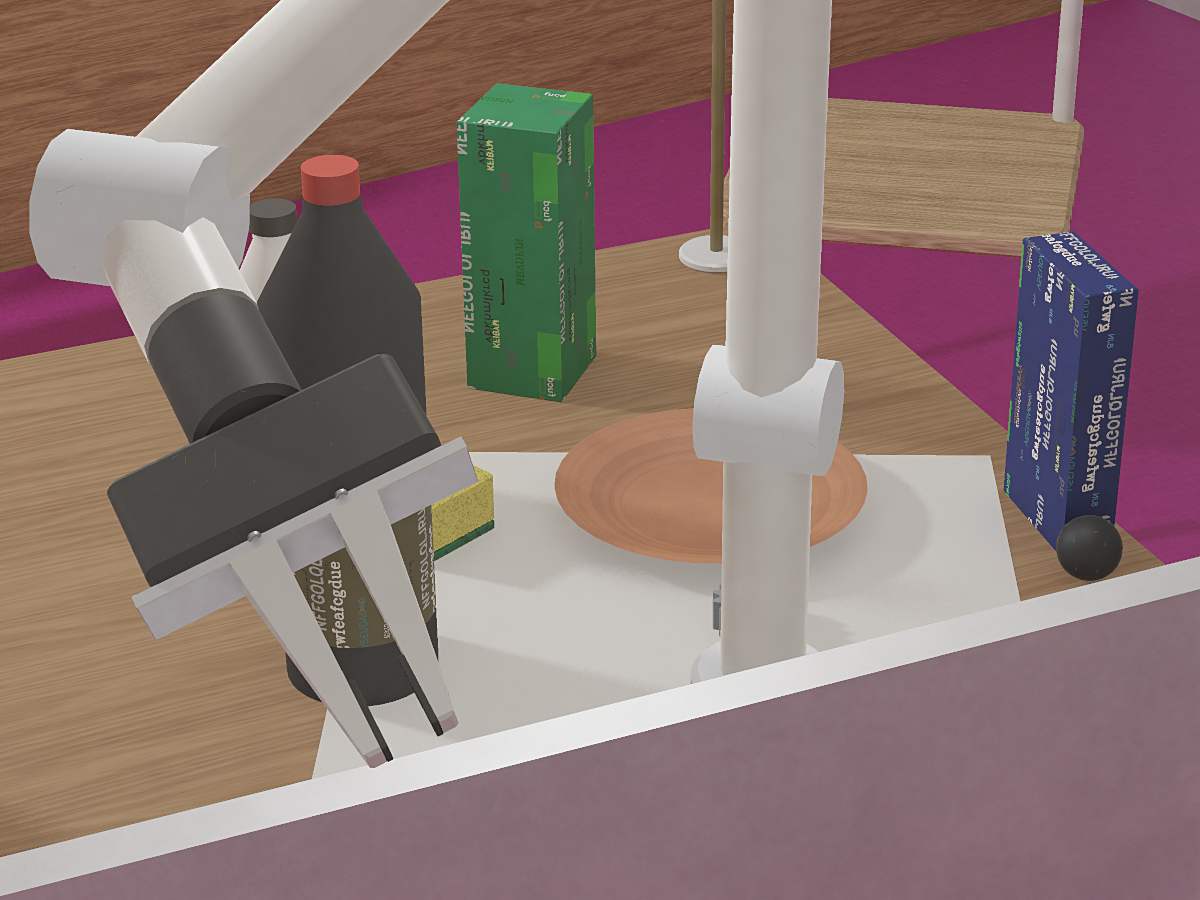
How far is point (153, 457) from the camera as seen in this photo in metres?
1.688

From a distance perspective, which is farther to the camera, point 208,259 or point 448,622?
point 448,622

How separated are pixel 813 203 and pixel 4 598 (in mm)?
586

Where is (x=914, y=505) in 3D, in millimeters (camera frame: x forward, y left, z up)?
(1622, -201, -36)

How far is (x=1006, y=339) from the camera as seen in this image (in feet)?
12.618

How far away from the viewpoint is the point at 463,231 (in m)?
1.710

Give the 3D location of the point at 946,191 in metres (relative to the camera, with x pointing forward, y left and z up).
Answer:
(3.186, -0.436, 0.325)

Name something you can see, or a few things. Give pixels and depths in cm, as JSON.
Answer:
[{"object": "ball", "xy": [1089, 548], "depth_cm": 151.7}]

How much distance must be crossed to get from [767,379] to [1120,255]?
9.623ft

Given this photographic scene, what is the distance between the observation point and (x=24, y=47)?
12.979ft

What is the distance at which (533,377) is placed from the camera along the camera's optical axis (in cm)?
174.7

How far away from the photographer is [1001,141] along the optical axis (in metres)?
3.328

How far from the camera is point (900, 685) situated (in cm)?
93.2

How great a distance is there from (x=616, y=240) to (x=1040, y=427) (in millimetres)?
2645

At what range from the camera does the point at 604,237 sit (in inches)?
164.94

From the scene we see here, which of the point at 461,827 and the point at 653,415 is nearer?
the point at 461,827

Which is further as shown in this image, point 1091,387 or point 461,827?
point 1091,387

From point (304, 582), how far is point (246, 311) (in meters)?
0.468
